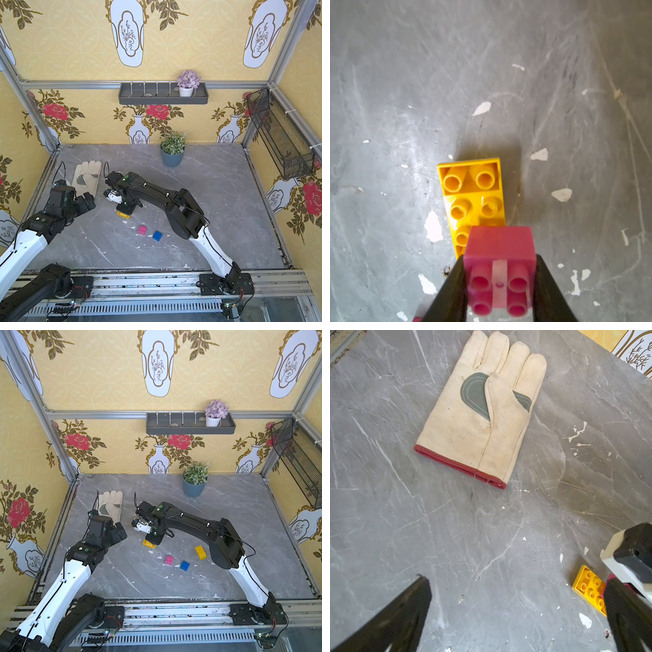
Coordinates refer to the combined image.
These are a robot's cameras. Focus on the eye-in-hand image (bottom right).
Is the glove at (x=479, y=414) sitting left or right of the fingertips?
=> I'm going with left.
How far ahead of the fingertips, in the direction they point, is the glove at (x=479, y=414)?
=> Around 0.220m forward.
